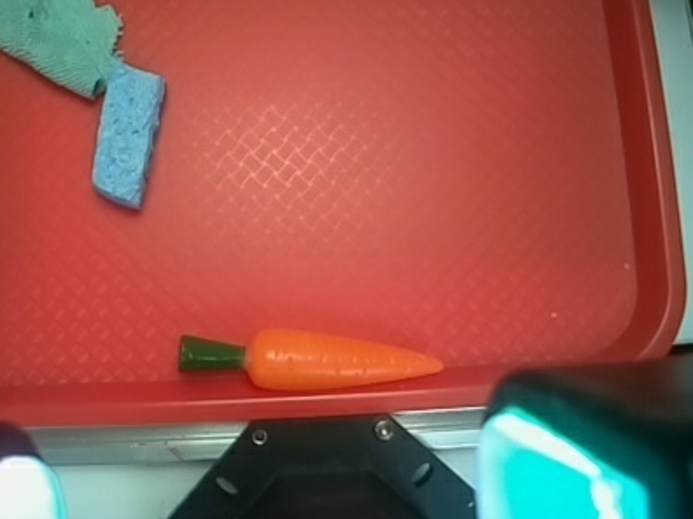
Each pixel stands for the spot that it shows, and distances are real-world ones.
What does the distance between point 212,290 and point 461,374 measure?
0.138 metres

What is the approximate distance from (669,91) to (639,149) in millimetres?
55

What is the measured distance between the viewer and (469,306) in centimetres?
32.2

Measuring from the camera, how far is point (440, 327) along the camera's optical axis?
31.8 cm

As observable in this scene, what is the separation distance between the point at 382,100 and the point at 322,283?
10.7cm

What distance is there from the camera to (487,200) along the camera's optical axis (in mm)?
328

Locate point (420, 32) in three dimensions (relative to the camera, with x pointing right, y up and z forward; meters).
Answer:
(0.043, 0.129, 0.330)

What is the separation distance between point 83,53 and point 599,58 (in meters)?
0.295

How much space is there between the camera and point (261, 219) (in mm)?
309

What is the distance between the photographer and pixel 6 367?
28.4 centimetres

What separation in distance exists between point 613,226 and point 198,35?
0.257 m

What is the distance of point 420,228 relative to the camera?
32.1cm

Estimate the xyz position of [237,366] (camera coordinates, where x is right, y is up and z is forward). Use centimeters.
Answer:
(-5.5, -5.4, 28.9)

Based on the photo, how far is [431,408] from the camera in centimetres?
29.9

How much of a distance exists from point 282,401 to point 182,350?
5.7cm

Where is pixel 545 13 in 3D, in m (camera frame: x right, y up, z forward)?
(0.117, 0.144, 0.342)

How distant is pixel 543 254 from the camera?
0.331m

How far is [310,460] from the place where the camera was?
26.6cm
